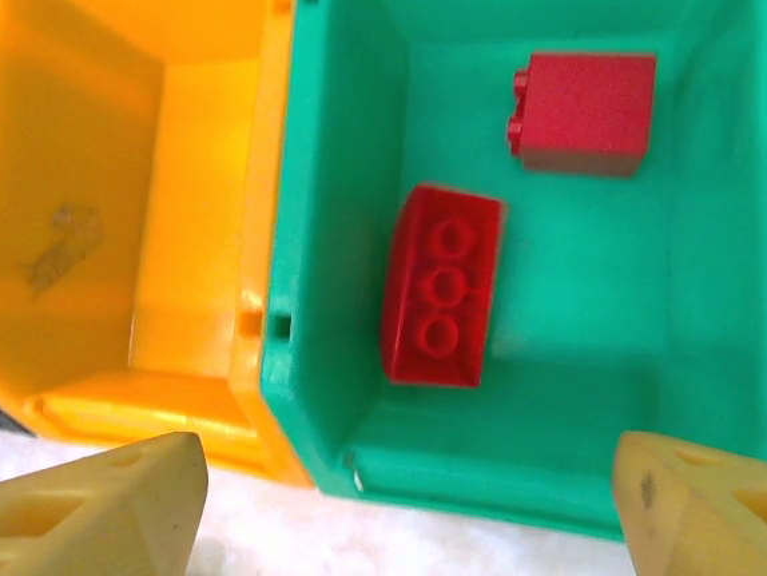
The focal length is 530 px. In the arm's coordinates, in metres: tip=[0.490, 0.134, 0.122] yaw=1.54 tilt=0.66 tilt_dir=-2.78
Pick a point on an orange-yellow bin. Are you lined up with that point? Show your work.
Orange-yellow bin: pixel (134, 51)
Spot straight below the gripper: (488, 398)
Gap right in the image: about -0.146 m
Gap up in the image: about 0.147 m
Image right, in the arm's axes = (cos(yaw), sin(yaw)) = (cos(1.54), sin(1.54)) = (0.031, 1.000)
Image up, in the arm's axes = (-sin(yaw), cos(yaw)) = (-1.000, 0.031)
Move = gap right * image right + gap up * image up = -0.146 * (0.031, 1.000) + 0.147 * (-1.000, 0.031) = (-0.152, -0.141) m
Goal = tip + move = (0.490, 0.134) + (-0.152, -0.141) = (0.338, -0.007) m
Distance to move = sqrt((-0.152)^2 + (-0.141)^2) = 0.207 m
Lined up (within 0.02 m)? 0.207 >= 0.02, so no
